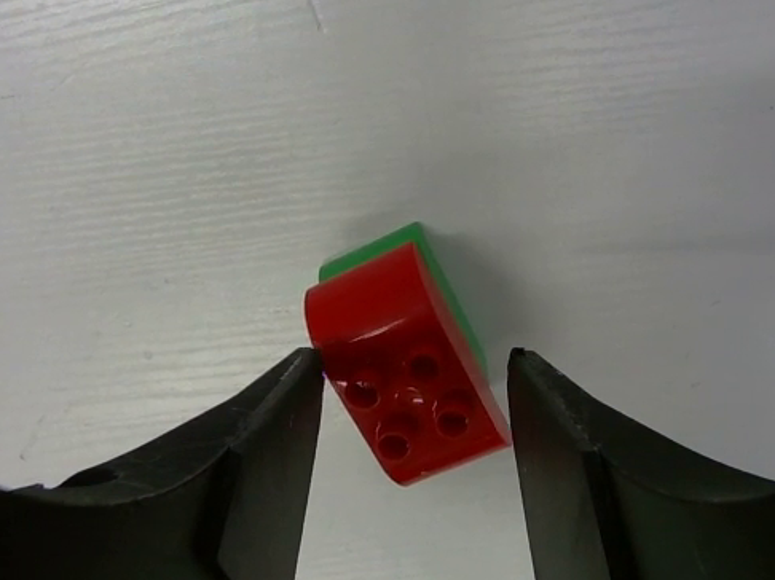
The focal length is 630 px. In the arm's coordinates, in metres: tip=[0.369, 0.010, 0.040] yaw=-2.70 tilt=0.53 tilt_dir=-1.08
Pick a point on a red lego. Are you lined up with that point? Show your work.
Red lego: pixel (405, 373)
Going straight down, the gripper lands at: (412, 362)
Error right in the image ≈ -0.002 m
Error up in the image ≈ -0.001 m
Image right, in the arm's axes = (cos(yaw), sin(yaw)) = (cos(-2.70), sin(-2.70)) = (-0.904, -0.427)
Image up, in the arm's axes = (-sin(yaw), cos(yaw)) = (0.427, -0.904)
Move = error right × image right + error up × image up = -0.002 × (-0.904, -0.427) + (-0.001) × (0.427, -0.904) = (0.001, 0.002) m
New position = tip + move = (0.369, 0.010) + (0.001, 0.002) = (0.370, 0.012) m
Length of the move = √(0.001² + 0.002²) = 0.002 m
Lined up (within 0.02 m)? 0.002 < 0.02, so yes
